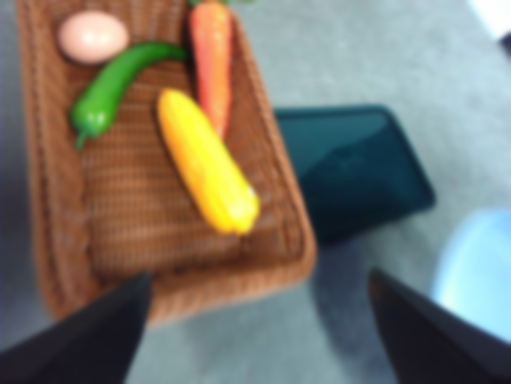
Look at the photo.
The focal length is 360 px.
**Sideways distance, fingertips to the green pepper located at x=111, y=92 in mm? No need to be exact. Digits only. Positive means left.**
+125

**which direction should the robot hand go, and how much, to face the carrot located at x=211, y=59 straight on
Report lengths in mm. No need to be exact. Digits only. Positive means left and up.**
[+48, +68]

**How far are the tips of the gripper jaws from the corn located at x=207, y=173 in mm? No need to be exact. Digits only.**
183

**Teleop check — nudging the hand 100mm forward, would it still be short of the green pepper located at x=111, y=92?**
Yep.

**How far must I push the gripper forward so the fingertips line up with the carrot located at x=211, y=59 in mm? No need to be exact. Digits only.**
257

